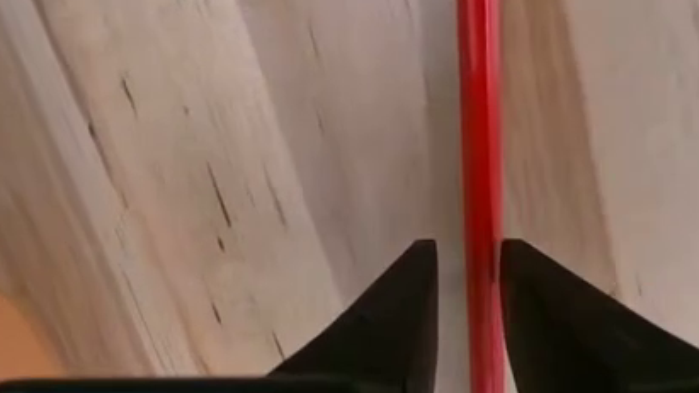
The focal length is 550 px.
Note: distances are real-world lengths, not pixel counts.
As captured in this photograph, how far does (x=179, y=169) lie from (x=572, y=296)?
9.1 centimetres

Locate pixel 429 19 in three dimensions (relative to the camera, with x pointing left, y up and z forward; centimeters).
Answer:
(-1.6, 3.4, 10.4)

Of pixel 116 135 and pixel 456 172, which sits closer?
pixel 456 172

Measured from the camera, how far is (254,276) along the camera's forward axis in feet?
0.442

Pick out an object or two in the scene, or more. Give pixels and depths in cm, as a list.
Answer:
- red pencil (478,84): 10.1 cm

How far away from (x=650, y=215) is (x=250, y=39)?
0.089 m

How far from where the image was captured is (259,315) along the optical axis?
0.138 m

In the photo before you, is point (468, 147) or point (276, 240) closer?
point (468, 147)

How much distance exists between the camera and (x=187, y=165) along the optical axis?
130 millimetres

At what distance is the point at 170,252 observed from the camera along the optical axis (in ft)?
0.458

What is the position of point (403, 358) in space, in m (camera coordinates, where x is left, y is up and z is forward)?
(-0.006, -0.018, 0.062)

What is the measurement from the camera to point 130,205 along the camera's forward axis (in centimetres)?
13.8

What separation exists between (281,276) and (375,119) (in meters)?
0.044

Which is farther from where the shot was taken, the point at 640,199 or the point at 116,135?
the point at 116,135

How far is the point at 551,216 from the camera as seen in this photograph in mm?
109

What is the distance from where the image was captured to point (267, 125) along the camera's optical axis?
12.1 centimetres

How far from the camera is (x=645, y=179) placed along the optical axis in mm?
101

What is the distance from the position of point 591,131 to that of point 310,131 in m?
0.057
